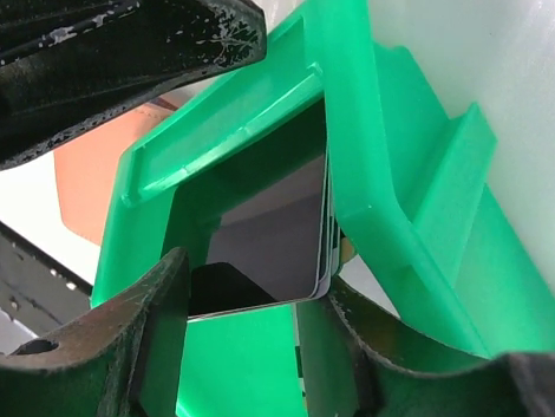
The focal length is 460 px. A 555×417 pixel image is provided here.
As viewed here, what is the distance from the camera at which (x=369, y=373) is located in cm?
6.3

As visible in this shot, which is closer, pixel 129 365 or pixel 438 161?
pixel 129 365

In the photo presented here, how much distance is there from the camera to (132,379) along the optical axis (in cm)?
7.3

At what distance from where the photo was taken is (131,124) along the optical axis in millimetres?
211

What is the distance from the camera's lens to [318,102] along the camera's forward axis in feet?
0.40

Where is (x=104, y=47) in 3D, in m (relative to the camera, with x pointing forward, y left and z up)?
(0.103, 0.040, 0.037)

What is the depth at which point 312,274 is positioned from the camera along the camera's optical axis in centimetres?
10.7

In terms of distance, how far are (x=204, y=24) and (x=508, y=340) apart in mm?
115

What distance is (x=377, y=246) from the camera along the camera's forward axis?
94 mm

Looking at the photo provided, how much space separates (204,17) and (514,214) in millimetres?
114

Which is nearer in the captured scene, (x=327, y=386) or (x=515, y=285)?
(x=327, y=386)

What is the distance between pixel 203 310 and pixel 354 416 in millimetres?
67

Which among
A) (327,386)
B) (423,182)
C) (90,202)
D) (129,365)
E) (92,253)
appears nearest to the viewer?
(129,365)

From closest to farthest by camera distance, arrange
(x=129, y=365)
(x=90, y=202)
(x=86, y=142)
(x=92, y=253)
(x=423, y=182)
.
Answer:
(x=129, y=365) < (x=423, y=182) < (x=86, y=142) < (x=90, y=202) < (x=92, y=253)

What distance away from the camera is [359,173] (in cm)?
9.2

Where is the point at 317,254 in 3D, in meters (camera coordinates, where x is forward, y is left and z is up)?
(0.109, -0.009, -0.011)

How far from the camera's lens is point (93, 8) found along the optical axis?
0.10 meters

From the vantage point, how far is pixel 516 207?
5.94 inches

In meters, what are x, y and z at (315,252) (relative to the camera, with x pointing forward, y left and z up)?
(0.109, -0.009, -0.010)

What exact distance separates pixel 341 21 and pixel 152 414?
0.09 metres

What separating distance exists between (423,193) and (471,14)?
5.7 cm

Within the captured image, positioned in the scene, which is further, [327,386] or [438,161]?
[438,161]

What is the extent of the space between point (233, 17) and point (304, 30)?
0.064 feet
